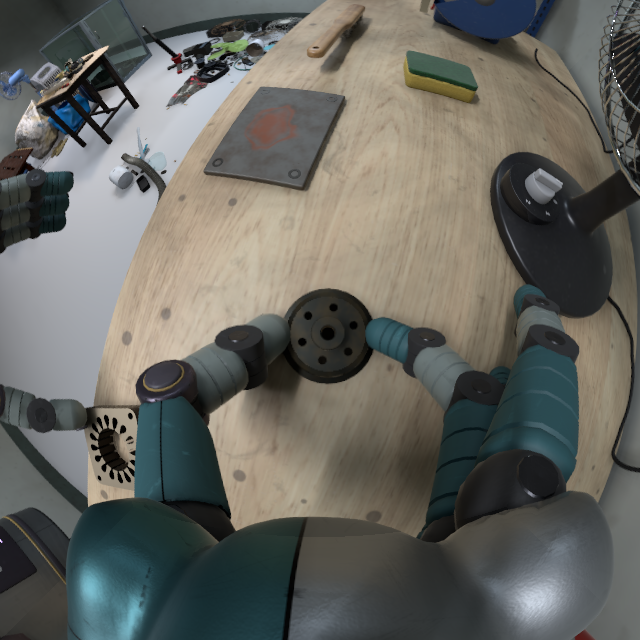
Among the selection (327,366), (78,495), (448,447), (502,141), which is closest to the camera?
(448,447)

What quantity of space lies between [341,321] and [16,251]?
289.6cm

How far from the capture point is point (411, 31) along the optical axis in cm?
28.7

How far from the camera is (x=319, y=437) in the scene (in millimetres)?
207

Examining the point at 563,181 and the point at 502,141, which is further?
the point at 502,141

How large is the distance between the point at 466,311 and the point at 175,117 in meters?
2.08

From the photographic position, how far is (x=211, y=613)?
1.8cm

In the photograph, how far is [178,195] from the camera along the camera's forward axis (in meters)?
0.24

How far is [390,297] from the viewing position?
0.22 metres

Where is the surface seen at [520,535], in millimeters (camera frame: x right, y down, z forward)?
(35, 37, 28)

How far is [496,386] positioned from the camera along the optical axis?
0.12 metres

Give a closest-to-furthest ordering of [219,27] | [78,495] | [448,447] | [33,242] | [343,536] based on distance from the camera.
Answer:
[343,536] < [448,447] < [78,495] < [33,242] < [219,27]

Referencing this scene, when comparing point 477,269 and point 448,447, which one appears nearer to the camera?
point 448,447

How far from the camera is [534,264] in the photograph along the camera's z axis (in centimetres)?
20.4

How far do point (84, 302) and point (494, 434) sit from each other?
1.79 meters

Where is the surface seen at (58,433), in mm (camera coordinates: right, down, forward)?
(-1648, 715, 1075)

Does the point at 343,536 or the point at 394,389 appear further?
the point at 394,389

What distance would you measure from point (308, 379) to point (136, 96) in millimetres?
2772

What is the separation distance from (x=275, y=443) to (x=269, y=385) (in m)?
0.05

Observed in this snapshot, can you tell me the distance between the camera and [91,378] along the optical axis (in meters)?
1.12

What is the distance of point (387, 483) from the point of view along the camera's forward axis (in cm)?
20.0

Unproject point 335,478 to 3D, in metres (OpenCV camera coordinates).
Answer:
(0.013, 0.131, 0.202)

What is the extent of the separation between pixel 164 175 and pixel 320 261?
1576 millimetres
